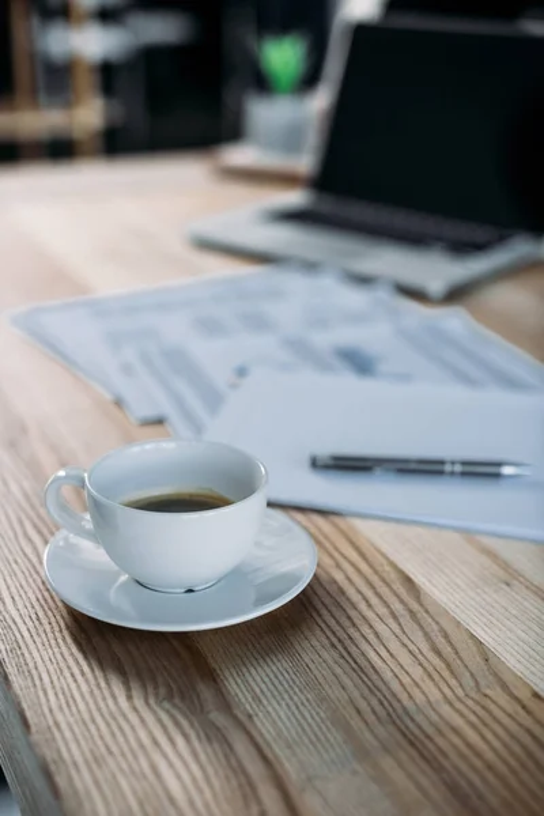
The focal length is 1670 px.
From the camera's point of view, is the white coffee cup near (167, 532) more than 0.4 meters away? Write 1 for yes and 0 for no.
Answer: 1
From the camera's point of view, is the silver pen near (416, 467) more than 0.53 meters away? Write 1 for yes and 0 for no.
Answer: 1
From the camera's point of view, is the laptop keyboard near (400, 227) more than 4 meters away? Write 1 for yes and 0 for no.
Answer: 0
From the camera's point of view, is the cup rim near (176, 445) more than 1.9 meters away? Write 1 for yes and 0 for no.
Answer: 0
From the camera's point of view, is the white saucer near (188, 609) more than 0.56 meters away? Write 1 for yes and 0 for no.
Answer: 1
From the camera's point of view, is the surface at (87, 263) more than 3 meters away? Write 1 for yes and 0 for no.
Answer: 0
